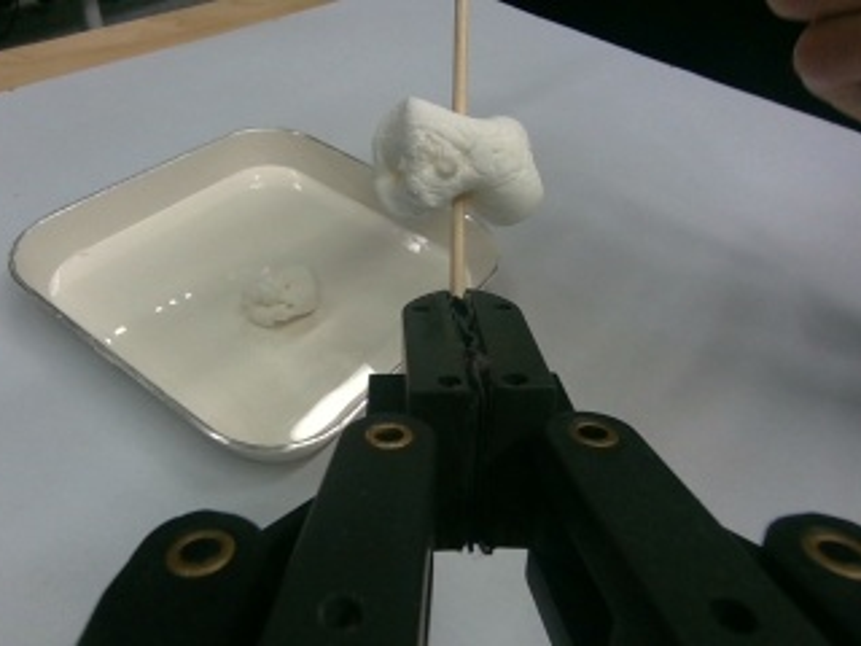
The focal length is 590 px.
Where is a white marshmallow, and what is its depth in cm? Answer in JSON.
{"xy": [458, 160], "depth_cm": 17.0}
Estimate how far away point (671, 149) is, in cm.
37.5
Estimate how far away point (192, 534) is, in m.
0.060
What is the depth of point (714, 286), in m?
0.282
